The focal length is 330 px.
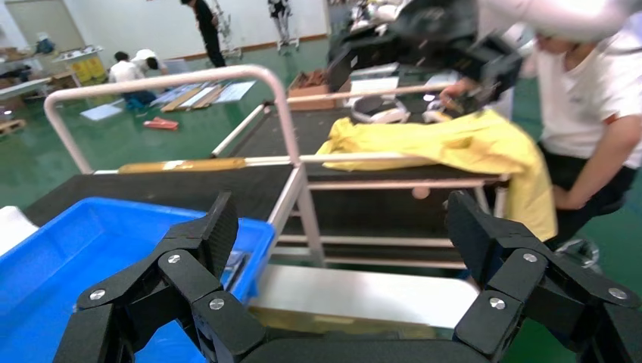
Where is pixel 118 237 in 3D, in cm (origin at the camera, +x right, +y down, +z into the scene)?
(-36.6, 9.4, 58.8)

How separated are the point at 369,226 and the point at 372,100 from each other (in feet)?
2.15

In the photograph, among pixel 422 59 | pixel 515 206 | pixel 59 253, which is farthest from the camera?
pixel 515 206

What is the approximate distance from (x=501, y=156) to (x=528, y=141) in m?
0.12

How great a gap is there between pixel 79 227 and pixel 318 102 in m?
1.51

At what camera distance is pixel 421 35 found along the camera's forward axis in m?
0.28

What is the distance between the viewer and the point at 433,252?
1.33 metres

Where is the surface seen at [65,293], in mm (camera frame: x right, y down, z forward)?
(-383, 162, 488)

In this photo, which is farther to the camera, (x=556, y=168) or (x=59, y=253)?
(x=556, y=168)

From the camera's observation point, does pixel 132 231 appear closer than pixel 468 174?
Yes

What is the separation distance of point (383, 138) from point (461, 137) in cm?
28.6

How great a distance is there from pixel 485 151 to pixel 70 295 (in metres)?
1.07

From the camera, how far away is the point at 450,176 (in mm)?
1117

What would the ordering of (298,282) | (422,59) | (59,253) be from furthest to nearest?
(298,282)
(59,253)
(422,59)

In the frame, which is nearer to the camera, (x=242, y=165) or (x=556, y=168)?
(x=242, y=165)

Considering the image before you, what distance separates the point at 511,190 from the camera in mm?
1070

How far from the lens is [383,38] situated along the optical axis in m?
0.29

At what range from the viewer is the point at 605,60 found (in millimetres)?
968

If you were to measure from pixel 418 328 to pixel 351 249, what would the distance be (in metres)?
0.79

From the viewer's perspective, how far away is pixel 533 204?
3.461 ft

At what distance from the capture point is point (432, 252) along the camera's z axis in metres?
1.33

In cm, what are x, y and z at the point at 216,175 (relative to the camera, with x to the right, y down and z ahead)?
(-26.7, -2.6, 83.1)

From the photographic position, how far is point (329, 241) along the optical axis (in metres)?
1.42
